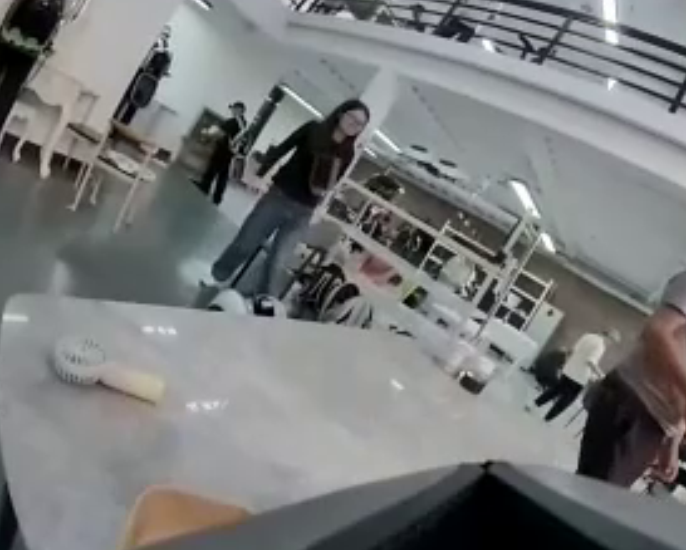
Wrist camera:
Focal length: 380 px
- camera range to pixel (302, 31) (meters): 4.7
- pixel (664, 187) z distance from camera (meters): 2.0
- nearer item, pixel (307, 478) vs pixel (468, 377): pixel (307, 478)
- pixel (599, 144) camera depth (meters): 2.3
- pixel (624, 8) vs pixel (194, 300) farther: pixel (624, 8)
